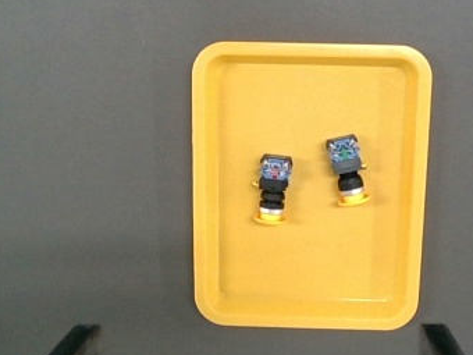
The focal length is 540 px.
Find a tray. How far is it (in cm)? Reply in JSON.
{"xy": [340, 266], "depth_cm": 65.9}
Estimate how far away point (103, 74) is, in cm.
63.5
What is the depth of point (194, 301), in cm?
67.6
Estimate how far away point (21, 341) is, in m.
0.694
